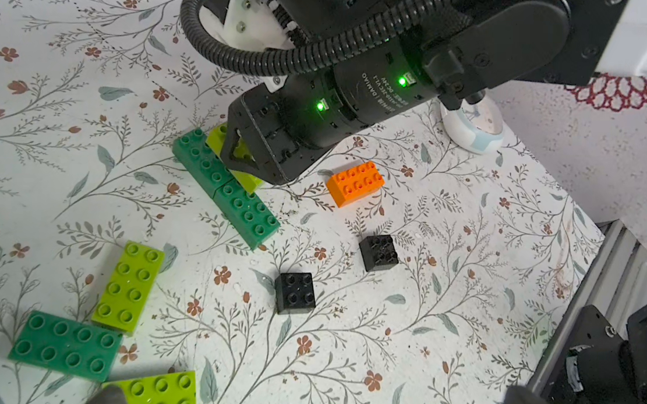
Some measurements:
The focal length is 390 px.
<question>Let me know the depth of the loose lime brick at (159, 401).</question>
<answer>11.4 in</answer>
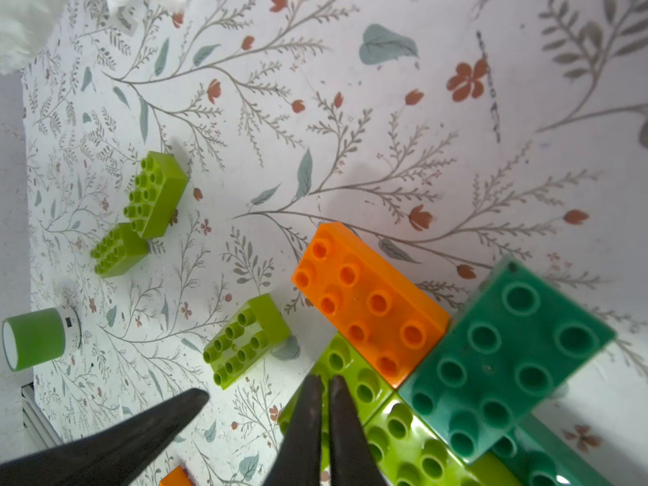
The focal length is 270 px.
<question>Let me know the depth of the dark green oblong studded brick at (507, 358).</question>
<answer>3.4 in</answer>
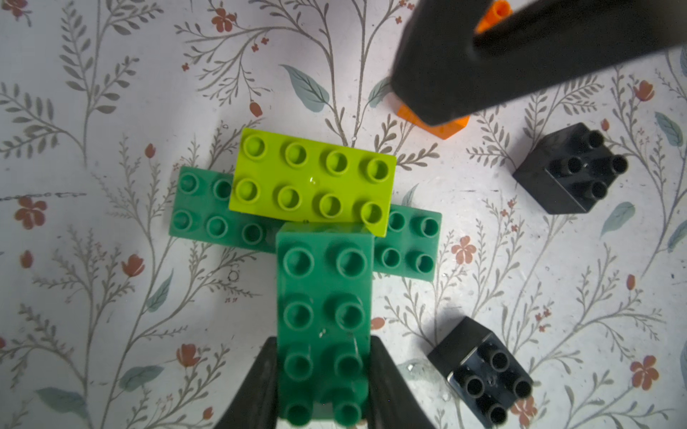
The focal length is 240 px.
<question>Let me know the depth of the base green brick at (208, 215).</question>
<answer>4.6 in</answer>
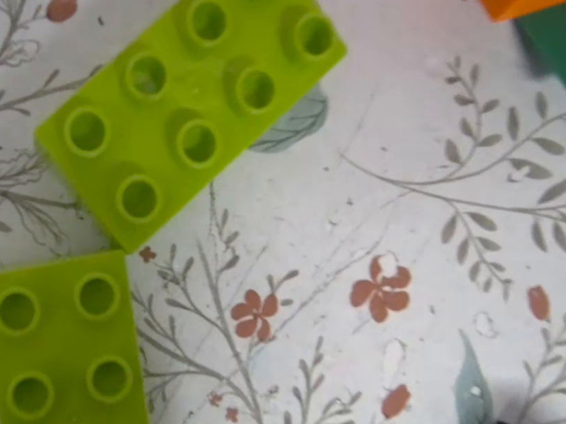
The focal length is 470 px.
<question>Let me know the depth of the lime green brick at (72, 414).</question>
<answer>3.2 in</answer>
